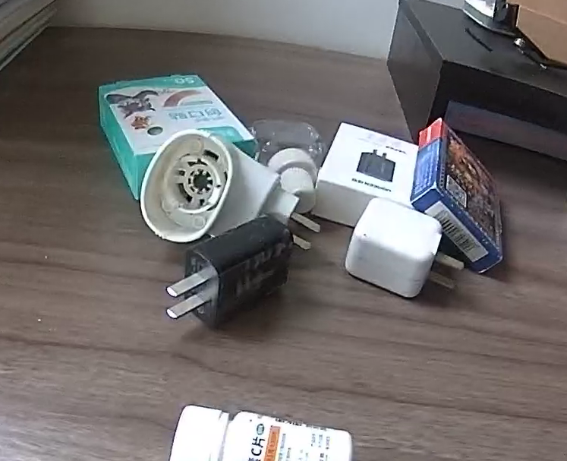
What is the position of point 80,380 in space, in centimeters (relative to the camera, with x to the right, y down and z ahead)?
(-8.2, 5.9, 21.2)

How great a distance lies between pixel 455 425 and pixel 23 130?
1.085ft

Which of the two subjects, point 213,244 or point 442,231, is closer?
point 213,244

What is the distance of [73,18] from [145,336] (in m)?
0.46

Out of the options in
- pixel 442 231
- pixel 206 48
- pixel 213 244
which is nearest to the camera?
pixel 213 244

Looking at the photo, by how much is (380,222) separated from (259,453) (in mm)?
149

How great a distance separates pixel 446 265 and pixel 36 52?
1.368 ft

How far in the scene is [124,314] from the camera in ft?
0.80

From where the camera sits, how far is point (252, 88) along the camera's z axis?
0.46m

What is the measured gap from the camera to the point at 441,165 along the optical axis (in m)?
0.31

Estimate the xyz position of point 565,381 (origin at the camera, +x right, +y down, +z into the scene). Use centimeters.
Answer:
(14.4, 6.9, 25.3)

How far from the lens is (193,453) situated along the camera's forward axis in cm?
16.6

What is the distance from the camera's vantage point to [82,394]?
0.679 feet

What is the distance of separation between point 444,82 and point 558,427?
23.5cm

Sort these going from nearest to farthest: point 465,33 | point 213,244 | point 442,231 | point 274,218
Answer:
point 213,244
point 274,218
point 442,231
point 465,33

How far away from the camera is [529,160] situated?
44.3 cm

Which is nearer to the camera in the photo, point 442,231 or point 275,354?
point 275,354

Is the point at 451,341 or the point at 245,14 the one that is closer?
the point at 451,341

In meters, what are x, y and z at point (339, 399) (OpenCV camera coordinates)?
(0.024, 0.069, 0.225)

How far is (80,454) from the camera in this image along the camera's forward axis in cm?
18.6

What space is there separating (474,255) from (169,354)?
173 millimetres

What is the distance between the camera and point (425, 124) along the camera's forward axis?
0.40 meters

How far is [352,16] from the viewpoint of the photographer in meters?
0.55
